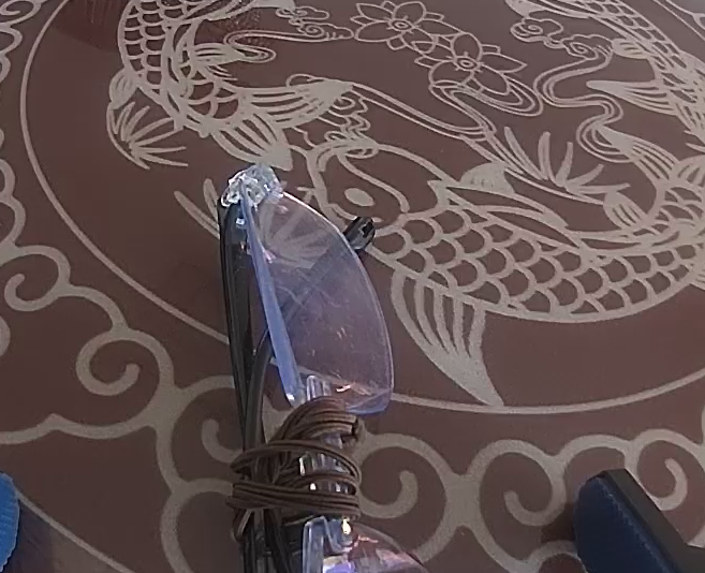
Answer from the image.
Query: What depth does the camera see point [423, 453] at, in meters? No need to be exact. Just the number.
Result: 0.12
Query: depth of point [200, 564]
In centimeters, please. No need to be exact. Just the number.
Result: 10
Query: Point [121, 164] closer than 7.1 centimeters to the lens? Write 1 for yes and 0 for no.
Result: 0
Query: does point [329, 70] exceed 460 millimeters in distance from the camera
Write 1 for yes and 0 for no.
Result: 0
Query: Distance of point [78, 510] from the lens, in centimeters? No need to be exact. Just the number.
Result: 11
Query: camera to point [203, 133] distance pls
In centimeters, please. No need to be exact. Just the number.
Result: 16
